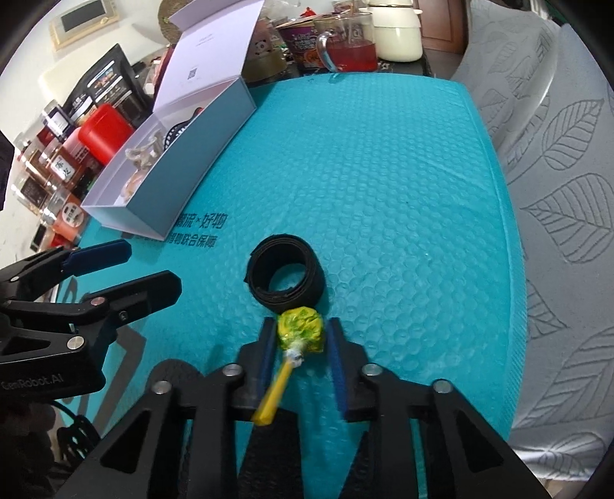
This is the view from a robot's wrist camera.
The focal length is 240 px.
Input: Does the gap between the lens and the spot at x=302, y=292 exceed 200 millimetres?
A) No B) Yes
Output: A
Input: Find the distance between the spot at x=334, y=303 and the camera.
A) 199 millimetres B) 298 millimetres C) 445 millimetres D) 134 millimetres
Output: D
Input: Which of the spot at x=145, y=192 and the spot at x=410, y=216 is the camera farther from?
A) the spot at x=410, y=216 B) the spot at x=145, y=192
Output: B
Input: I'd like the distance from the camera to the spot at x=246, y=177.
A) 120 millimetres B) 208 millimetres
Output: B
Input: How far does the camera sit from the spot at x=268, y=251?
A) 135 millimetres B) 231 millimetres
Output: A
